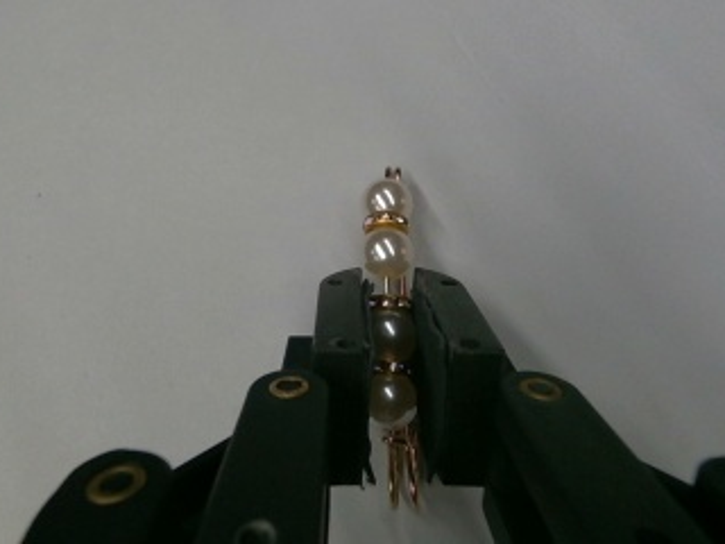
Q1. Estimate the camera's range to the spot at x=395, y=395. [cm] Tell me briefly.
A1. The distance between the lens and the spot at x=395, y=395 is 8.6 centimeters.

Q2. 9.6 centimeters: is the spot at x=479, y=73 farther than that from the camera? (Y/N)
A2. Y

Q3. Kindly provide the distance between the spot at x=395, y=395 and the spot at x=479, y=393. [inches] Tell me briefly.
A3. Straight-line distance, the spot at x=395, y=395 to the spot at x=479, y=393: 0.7 inches.

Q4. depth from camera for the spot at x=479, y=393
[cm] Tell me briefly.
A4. The spot at x=479, y=393 appears at a camera distance of 7.1 centimeters.

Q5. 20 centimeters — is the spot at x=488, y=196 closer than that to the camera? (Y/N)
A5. Y

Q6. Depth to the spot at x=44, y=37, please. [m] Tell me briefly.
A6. The distance from the camera to the spot at x=44, y=37 is 0.154 meters.

